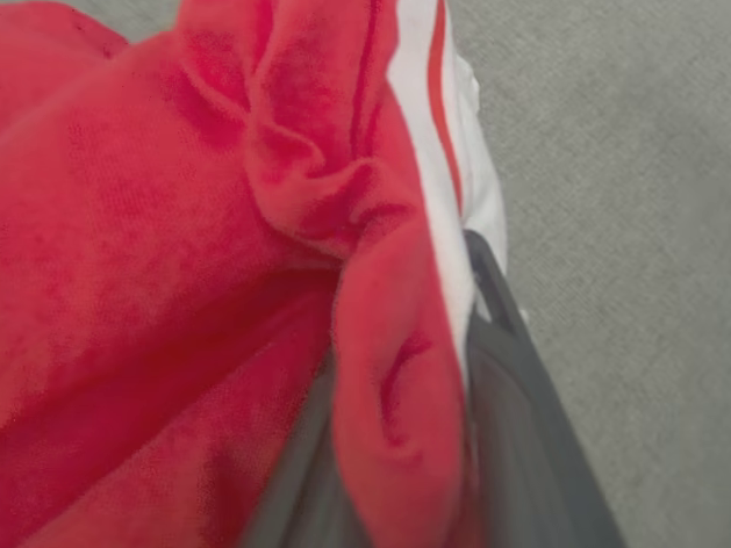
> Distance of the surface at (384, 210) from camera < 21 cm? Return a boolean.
True
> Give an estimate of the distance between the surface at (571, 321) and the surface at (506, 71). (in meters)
approx 0.091 m
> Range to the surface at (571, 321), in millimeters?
That's 163 mm.
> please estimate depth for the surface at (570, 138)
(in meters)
I'd say 0.185 m.
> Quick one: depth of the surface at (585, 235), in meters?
I'd estimate 0.173 m.
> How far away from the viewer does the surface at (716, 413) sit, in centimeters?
Its depth is about 16.4 cm.
